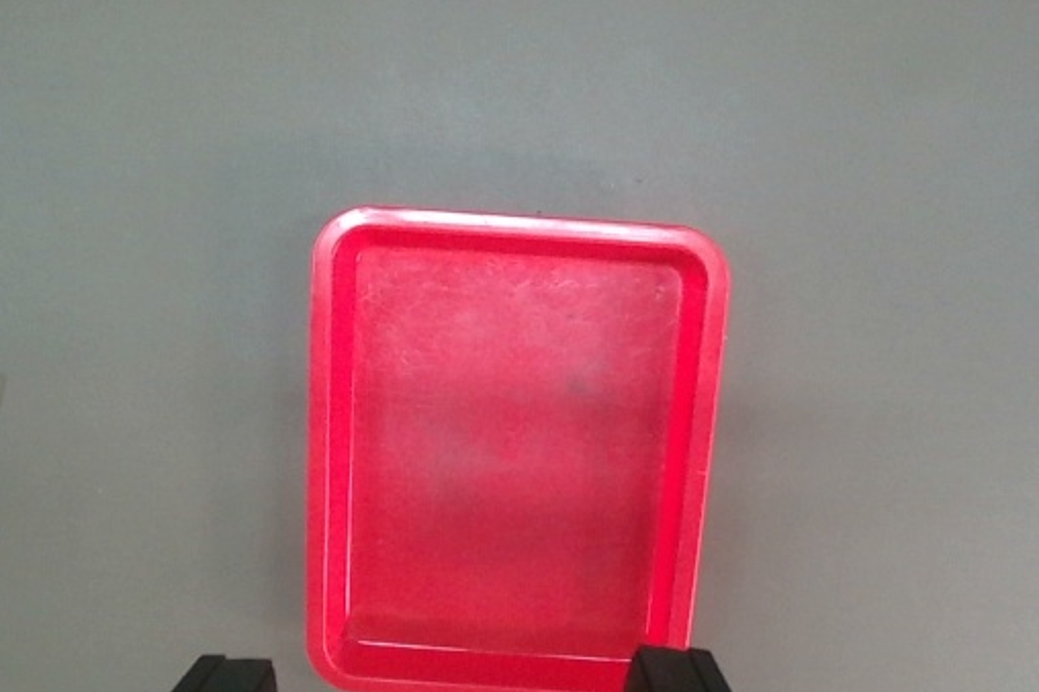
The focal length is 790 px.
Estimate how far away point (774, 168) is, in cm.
51.1
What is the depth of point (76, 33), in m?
0.506
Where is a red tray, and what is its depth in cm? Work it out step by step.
Pixel: (516, 371)
Opposite edges: (311, 446), (705, 472)
Span in the image = √((705 - 311)² + (472 - 446)²) = 395 px
Physical span ≈ 26.1 cm
Distance = focal length × physical span / span in the image = 790 × 26.1 / 395 = 52.2 cm
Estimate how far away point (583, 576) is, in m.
0.565
